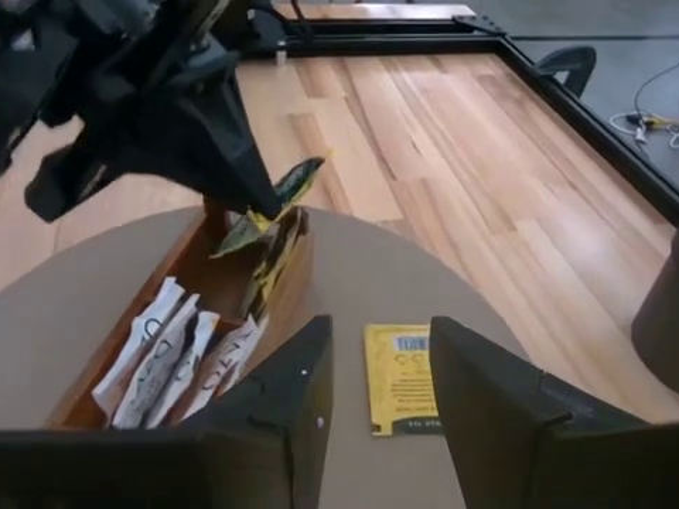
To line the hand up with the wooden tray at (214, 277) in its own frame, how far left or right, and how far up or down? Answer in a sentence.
The in-plane displacement from the gripper axis to the wooden tray at (214, 277) amounts to 3.2 in left and 1.7 in down.
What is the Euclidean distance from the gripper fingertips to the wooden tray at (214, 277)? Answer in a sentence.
Measured from the fingertips, the wooden tray at (214, 277) is 6.4 in away.
